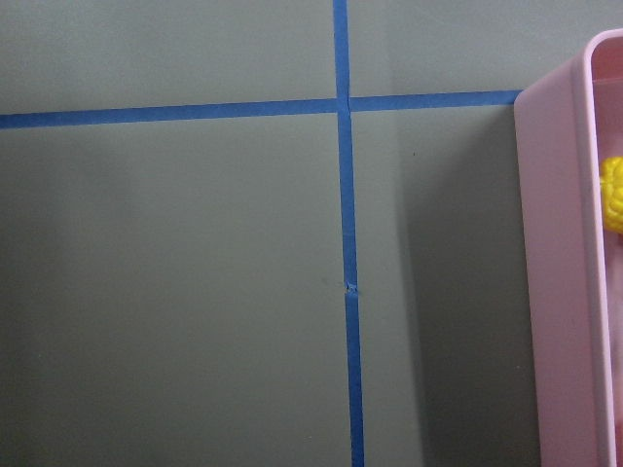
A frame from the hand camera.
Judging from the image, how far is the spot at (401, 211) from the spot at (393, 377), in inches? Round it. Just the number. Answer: 5
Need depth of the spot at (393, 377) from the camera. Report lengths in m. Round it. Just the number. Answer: 0.35
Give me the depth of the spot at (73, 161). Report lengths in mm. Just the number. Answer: 330
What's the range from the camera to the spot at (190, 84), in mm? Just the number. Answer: 325
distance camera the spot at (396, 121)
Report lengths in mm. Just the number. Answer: 328
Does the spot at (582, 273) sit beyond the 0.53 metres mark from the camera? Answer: No
